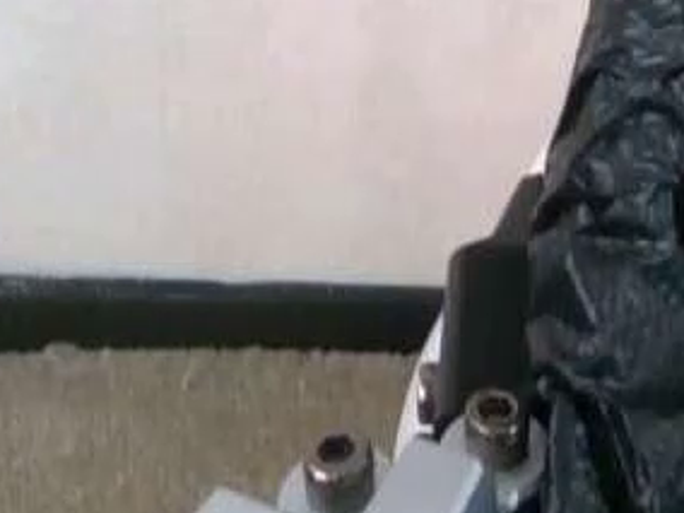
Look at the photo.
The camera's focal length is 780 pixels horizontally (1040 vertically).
Let me check the distance from the spot at (309,181) to the spot at (234,63). Use m. A rough figure will do. Tell me briefly.

Approximately 0.08 meters.

Let me check the distance from the spot at (323,114) to the spot at (18,66). Use m. A rough figure will do. Tell me briefly.

Approximately 0.16 meters.

Let me check the distance from the spot at (109,268) to the spot at (511,157). Use m. A rough figure will do. Tell me briefly.

Approximately 0.26 meters.

Of the two, the spot at (18,66) and the spot at (254,191), which one is farther back? Tell me briefly.

Farther: the spot at (254,191)

How far does the spot at (234,63) lie from the point of view of this shot in m? A rough figure will do. Tell me briefly.

Roughly 0.44 meters from the viewpoint.

